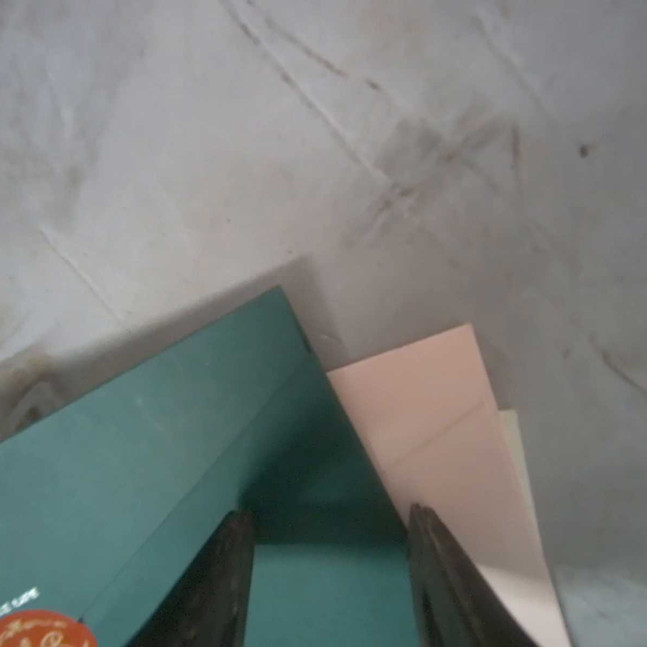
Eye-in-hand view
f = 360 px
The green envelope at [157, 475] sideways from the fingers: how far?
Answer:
Left 4.6 cm
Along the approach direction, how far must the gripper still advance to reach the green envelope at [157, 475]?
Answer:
0.5 cm
